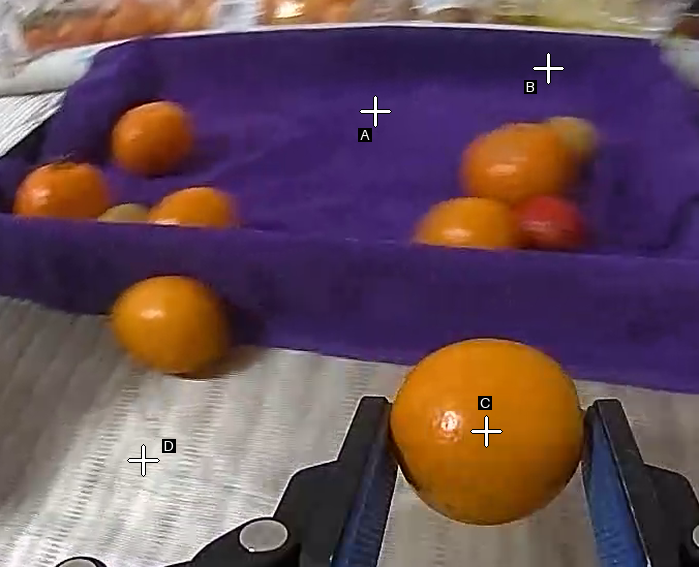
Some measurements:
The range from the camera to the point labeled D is 7.4 in.
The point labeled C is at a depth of 4.0 in.
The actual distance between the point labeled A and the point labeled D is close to 8.8 in.
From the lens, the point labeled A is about 13.3 in away.
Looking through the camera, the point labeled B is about 12.7 in away.
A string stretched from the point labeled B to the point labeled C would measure 10.9 in.
